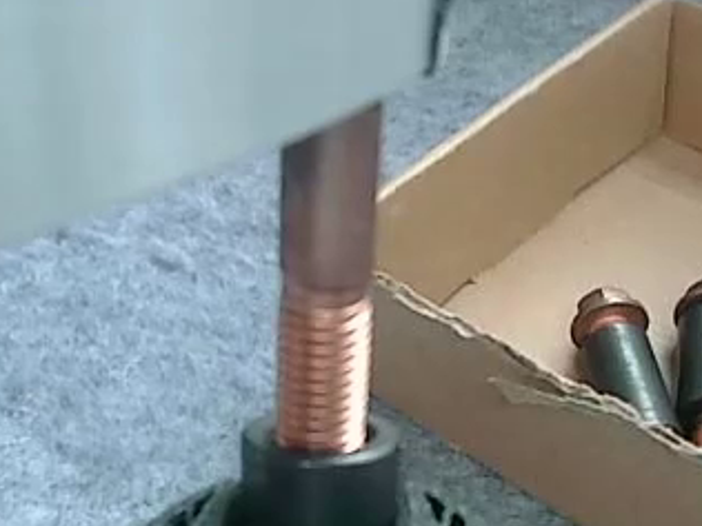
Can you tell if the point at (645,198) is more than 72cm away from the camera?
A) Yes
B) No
B
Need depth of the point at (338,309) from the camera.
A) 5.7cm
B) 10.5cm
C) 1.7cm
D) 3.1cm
B
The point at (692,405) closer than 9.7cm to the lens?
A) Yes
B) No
B
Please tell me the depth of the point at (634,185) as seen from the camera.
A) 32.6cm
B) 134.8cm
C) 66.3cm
A
